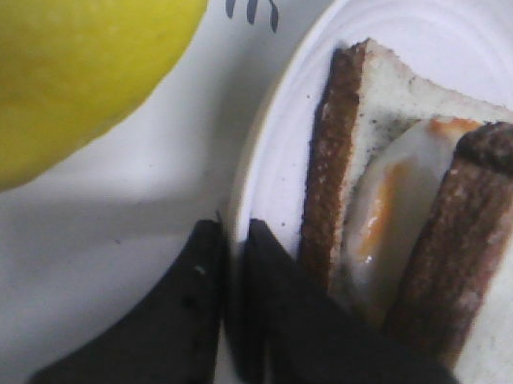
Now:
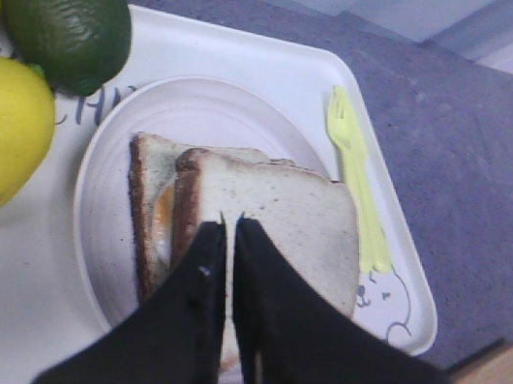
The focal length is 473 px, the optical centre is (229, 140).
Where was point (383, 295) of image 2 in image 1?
out of view
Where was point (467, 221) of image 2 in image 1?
out of view
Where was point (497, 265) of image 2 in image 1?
out of view
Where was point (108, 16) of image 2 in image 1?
out of view
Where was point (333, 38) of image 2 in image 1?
out of view
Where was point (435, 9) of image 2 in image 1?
out of view
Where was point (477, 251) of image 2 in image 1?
out of view
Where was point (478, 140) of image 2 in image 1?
out of view
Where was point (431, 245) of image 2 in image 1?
out of view
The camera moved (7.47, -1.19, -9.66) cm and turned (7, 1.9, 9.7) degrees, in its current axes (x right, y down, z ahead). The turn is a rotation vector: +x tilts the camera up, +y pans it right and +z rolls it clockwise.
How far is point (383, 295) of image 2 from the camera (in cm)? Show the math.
Same point in image 1: out of view, so can't triangulate
Depth ≈ 37.7 cm
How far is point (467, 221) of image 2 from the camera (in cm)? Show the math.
Same point in image 1: out of view, so can't triangulate
Depth ≈ 51.2 cm
